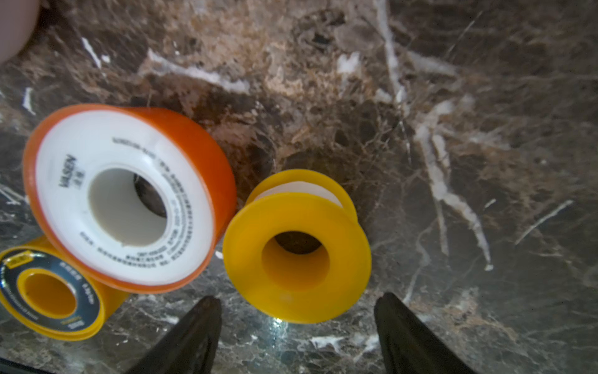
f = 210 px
1. If a tool sits on the left side of the adjacent orange spool located at (187,194) in the camera's view and pushes it sideways, will the adjacent orange spool located at (187,194) move away from the gripper?
no
2. With pixel rows counted downward from the top edge, which has the larger row number, the adjacent orange spool located at (187,194) or the yellow tape spool located at (296,295)?
the yellow tape spool
3. Is the adjacent orange spool located at (187,194) farther from the left or right edge of the photo?
right
